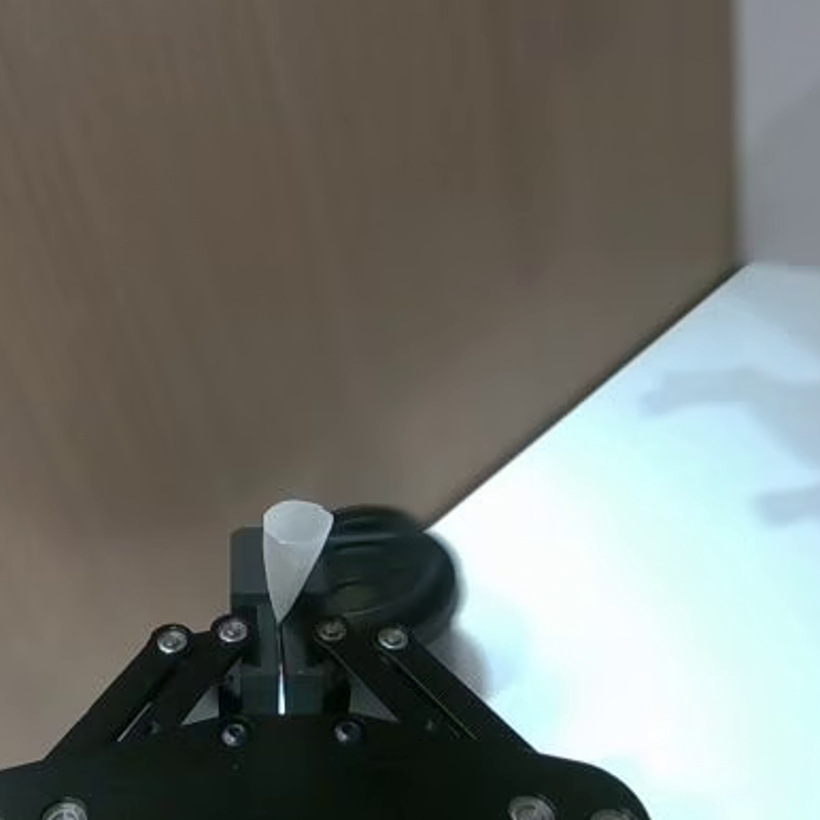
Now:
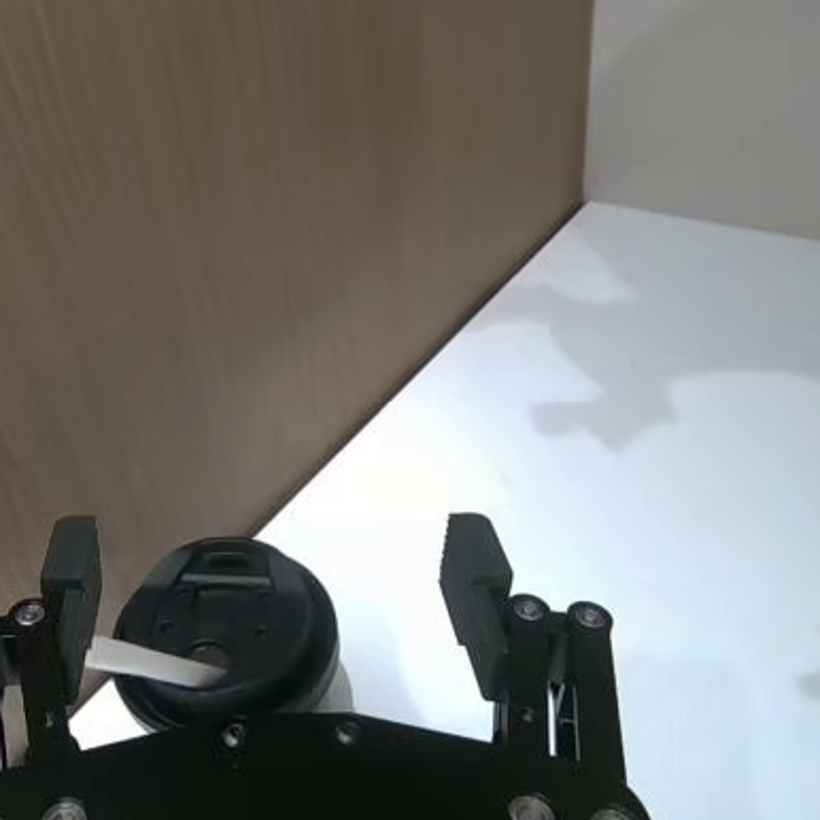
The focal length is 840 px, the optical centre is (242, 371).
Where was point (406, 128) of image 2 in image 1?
[543, 186]
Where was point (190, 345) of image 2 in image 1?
[341, 361]
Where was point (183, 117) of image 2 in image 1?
[338, 167]
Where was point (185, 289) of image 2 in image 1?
[338, 312]
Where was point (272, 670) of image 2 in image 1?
[396, 608]
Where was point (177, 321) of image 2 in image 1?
[330, 339]
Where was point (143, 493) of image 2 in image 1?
[296, 489]
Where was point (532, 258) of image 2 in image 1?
[685, 319]
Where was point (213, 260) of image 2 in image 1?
[362, 289]
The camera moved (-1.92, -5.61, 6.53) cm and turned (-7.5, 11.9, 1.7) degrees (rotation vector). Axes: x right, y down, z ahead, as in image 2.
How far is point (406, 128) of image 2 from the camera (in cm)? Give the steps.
In image 1: (543, 186)
Lens distortion: small
Without the rotation = (543, 186) rotated by (7.5, -11.9, -1.7) degrees = (358, 73)
Shift in y = 73 - 128 = -55 px
Pixels from centre = 73 - 371 = -298 px
Depth = (focal length * move down - pixels from centre * move ahead) / shift = (840 * (-5.61) - (-298) * 6.53) / (-55) = (-4712.4 - (-1945.94)) / (-55) = -2766.46 / (-55) = 50.3 cm
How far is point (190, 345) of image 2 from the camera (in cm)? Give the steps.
In image 1: (341, 361)
Lens distortion: small
Without the rotation = (341, 361) rotated by (7.5, -11.9, -1.7) degrees = (164, 250)
Shift in y = 250 - 345 = -95 px
Pixels from centre = 250 - 371 = -121 px
Depth = (focal length * move down - pixels from centre * move ahead) / shift = (840 * (-5.61) - (-121) * 6.53) / (-95) = (-4712.4 - (-790.13)) / (-95) = -3922.27 / (-95) = 41.3 cm
